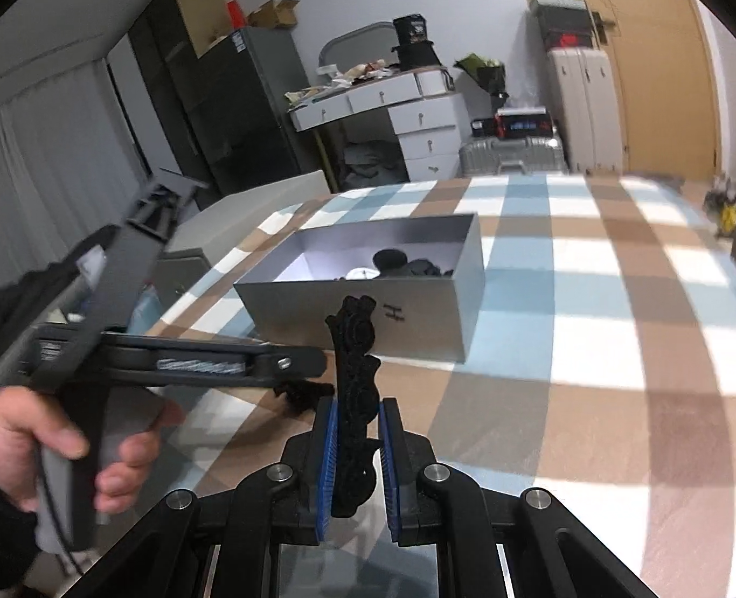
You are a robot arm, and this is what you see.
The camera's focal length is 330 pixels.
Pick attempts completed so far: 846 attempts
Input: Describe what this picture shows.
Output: A gripper holds a dark, bumpy object upright in a room while a hand on the left holds another gripper device, with an open box and furniture beyond.
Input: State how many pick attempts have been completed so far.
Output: 846 attempts
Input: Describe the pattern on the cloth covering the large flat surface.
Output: It has a checked pattern of blue, brown and white.
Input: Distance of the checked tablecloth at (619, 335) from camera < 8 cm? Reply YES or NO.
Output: NO.
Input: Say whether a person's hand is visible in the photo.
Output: Yes, on the left.
